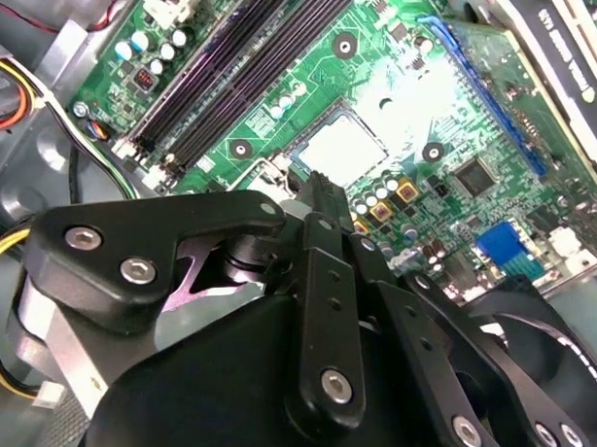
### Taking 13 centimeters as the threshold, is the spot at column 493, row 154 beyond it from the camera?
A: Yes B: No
A

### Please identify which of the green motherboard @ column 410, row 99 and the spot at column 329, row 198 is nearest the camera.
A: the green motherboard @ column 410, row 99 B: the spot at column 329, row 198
B

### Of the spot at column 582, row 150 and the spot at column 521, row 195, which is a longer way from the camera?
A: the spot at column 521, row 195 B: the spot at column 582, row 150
A

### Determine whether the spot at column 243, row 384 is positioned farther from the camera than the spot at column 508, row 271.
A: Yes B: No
B

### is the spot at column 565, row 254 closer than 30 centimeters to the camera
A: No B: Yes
B

